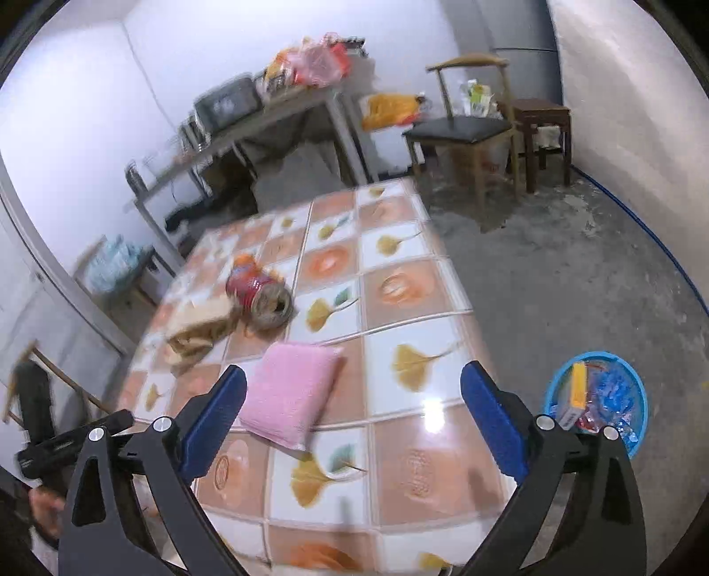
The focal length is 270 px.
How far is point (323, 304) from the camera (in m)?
0.344
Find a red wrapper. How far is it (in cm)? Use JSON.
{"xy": [259, 293], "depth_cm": 30.8}
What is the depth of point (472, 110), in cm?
143.4
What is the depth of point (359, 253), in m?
0.391
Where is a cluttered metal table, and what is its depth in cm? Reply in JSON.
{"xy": [260, 118], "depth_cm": 79.0}
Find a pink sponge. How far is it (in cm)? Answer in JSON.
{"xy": [290, 395], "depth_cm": 22.7}
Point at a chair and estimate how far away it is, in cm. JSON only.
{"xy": [465, 133], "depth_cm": 83.7}
